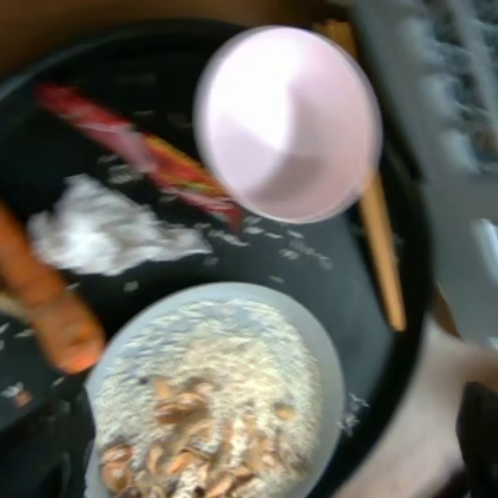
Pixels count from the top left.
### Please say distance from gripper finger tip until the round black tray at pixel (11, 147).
24.3 cm.

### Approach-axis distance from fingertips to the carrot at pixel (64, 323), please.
13.8 cm.

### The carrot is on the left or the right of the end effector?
Left.

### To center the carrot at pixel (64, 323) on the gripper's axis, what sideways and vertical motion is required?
Left: 12.1 cm; down: 7.7 cm.

